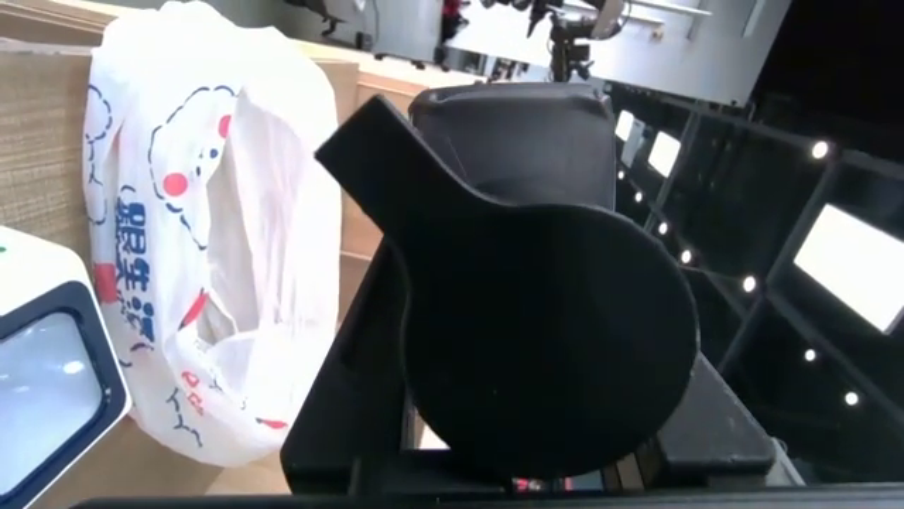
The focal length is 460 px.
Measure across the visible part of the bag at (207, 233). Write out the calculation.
True size ≈ 20.1 cm
Edges: (91, 233), (339, 233)
Apparent size = 339 − 91 = 248 px
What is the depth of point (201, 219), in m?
0.28
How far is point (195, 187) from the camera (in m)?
0.27
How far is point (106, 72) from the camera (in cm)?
25.2
